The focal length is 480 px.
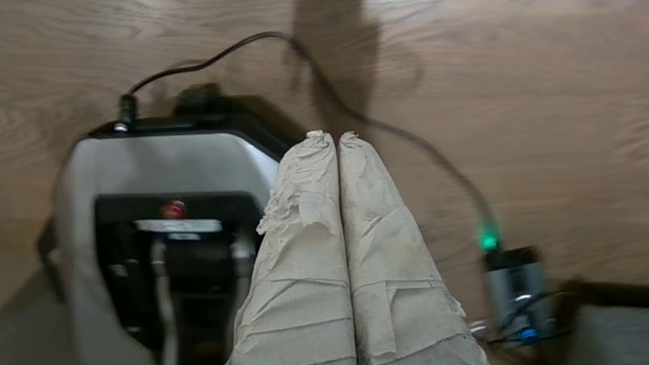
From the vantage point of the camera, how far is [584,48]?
747 millimetres

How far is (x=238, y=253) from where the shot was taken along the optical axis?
2.374 feet

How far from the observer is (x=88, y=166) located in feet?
2.25

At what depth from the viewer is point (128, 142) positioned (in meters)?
0.66

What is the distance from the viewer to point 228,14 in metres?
0.80

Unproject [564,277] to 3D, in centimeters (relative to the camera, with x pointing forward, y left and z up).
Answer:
(90.7, -43.7, -17.3)

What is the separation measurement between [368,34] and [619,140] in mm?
438

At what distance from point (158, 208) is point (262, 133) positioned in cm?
19.6

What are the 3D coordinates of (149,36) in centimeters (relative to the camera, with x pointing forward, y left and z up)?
(83.4, 31.2, 26.0)

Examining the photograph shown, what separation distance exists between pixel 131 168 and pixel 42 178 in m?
0.46

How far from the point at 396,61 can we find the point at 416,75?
0.131 feet

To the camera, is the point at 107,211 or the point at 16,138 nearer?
the point at 107,211

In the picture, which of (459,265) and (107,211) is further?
(459,265)

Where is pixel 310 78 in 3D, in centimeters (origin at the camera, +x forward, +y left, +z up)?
(82.8, 2.5, 17.9)

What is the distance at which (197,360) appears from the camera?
80.3cm

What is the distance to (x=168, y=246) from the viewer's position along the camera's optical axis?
2.440 ft

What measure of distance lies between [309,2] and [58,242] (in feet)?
1.87

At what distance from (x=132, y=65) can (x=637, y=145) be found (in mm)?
871

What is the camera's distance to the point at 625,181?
82.6 cm

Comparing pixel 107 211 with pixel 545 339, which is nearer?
pixel 107 211

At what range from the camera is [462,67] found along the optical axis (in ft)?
2.58
